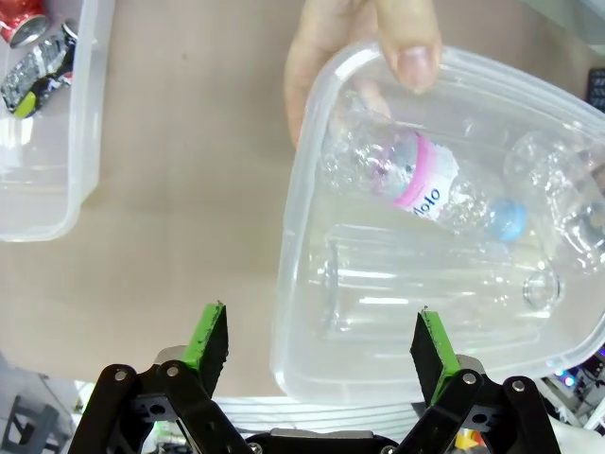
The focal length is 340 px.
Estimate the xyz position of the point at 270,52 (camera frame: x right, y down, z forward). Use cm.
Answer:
(-3.2, -17.7, 30.7)

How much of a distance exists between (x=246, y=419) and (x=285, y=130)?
599mm

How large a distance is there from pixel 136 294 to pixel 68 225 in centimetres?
15.2

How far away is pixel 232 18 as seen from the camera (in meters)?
0.289

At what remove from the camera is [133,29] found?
0.274 m

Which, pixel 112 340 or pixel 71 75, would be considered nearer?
pixel 71 75

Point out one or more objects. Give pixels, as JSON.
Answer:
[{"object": "pink-labelled bottle", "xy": [421, 184]}]

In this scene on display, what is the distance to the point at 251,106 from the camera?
32.2 cm

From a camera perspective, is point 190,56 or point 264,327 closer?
point 190,56

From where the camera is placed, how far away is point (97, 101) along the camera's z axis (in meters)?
0.291

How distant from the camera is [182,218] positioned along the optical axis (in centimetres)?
34.7

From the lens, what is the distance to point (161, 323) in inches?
15.09

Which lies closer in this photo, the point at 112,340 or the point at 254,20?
the point at 254,20

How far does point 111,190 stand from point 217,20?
207 mm

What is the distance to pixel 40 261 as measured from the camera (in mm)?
333

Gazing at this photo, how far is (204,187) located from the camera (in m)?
0.341

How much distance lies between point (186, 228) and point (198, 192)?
0.137 ft

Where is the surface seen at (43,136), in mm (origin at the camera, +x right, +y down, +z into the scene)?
(-286, -105, 290)
